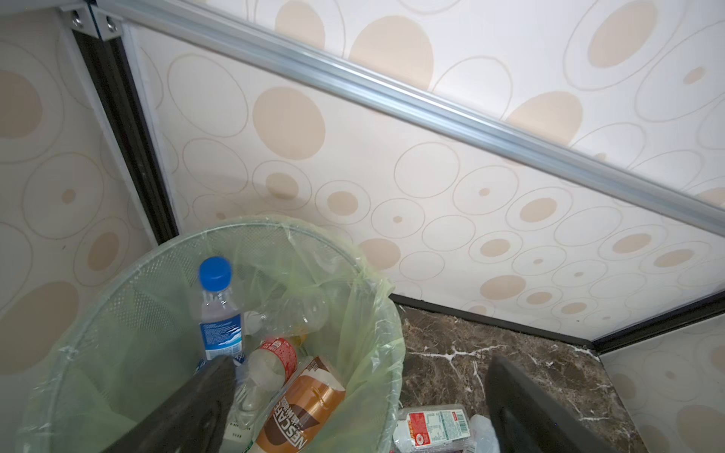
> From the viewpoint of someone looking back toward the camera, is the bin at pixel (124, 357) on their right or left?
Right
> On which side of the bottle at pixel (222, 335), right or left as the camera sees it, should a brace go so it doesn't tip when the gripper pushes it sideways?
Left
